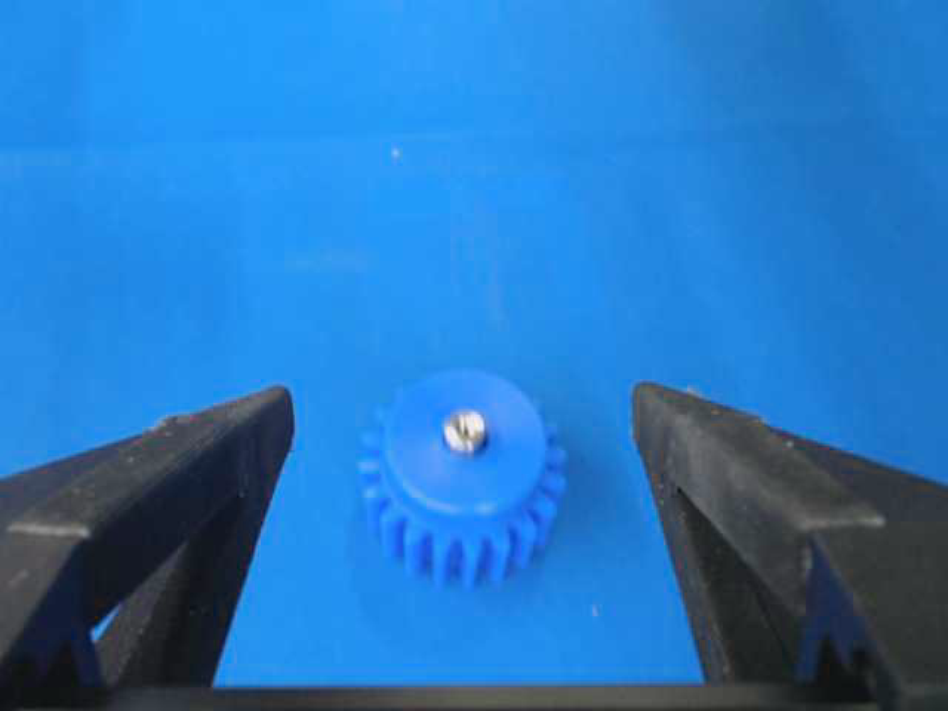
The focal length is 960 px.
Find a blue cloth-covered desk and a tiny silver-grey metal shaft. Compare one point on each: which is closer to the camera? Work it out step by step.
Blue cloth-covered desk: at (474, 178), depth: about 39.1 cm
Tiny silver-grey metal shaft: at (462, 430), depth: about 28.2 cm
Depths: 28.2 < 39.1
Closer: tiny silver-grey metal shaft
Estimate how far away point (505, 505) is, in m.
0.28
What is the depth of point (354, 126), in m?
0.40
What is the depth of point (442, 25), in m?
0.44
